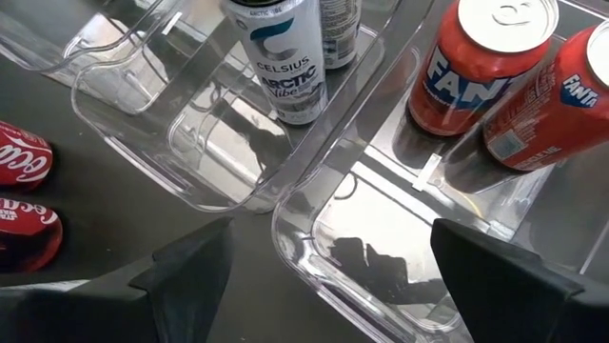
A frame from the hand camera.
### If the image is rotated 180 degrees, which side of the white-labelled can at 339,55 does the red soda can at 26,152 end up on: right or left?
Right.

### With x set to the white-labelled can at 339,55's center column, would img[:, :x] contain the red soda can at 26,152's center?
Yes.

